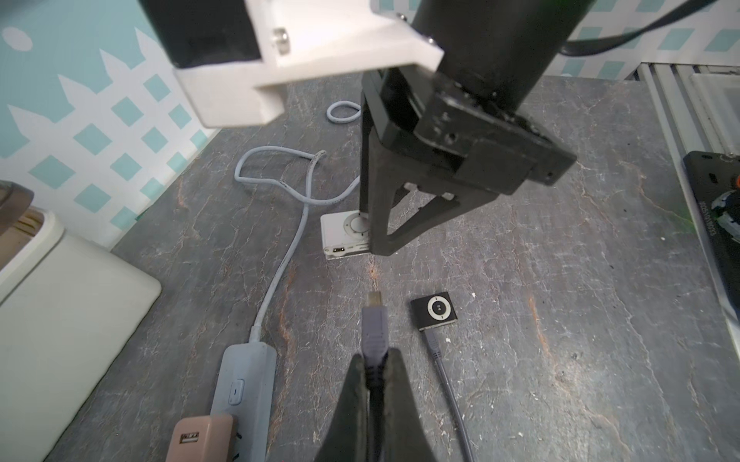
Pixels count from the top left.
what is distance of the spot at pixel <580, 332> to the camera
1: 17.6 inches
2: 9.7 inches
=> 2
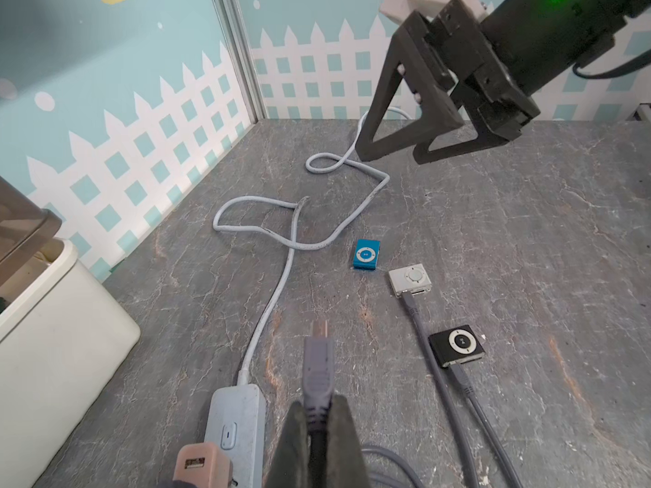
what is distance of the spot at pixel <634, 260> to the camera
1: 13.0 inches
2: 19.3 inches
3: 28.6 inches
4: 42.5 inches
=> 1
